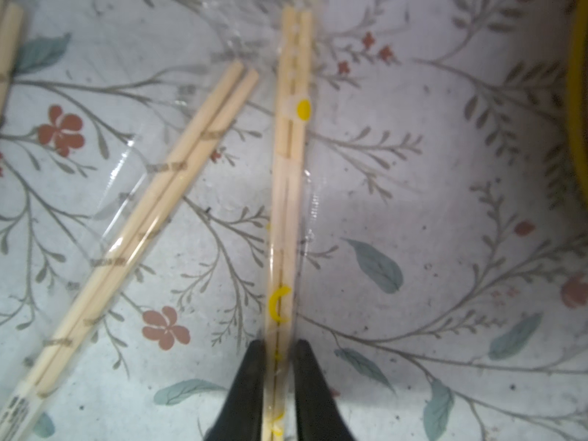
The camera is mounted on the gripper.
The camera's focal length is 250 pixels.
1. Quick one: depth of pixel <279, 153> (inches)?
approx. 3.2 inches
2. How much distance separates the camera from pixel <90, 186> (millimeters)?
approx. 81 millimeters
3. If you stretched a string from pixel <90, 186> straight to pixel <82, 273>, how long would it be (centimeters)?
approx. 3.1 centimeters
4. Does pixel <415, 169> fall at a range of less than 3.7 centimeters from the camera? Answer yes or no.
no
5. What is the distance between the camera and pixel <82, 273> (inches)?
approx. 3.4 inches
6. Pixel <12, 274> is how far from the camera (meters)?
approx. 0.086 meters
